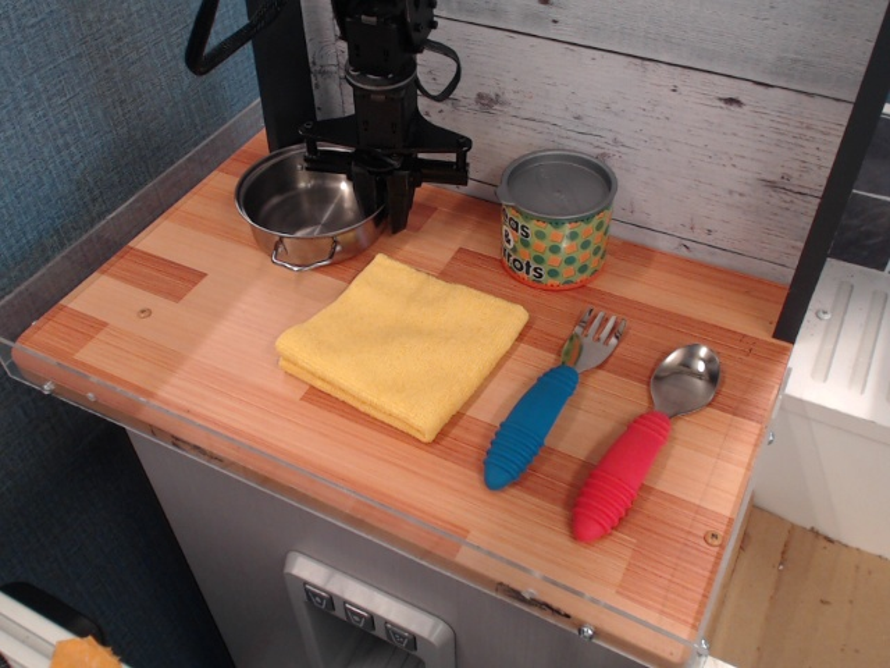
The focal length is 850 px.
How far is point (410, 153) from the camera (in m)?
0.505
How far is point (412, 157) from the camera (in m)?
0.503
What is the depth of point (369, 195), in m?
0.518
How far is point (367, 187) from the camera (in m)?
0.513
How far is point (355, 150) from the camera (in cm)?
50.7
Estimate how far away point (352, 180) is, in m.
0.511
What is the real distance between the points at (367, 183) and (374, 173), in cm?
0.7
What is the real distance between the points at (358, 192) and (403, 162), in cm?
3.5
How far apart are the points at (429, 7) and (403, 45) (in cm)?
2.5
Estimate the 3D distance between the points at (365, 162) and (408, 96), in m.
0.048
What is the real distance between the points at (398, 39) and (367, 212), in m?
0.121
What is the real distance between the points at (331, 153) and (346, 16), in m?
0.099
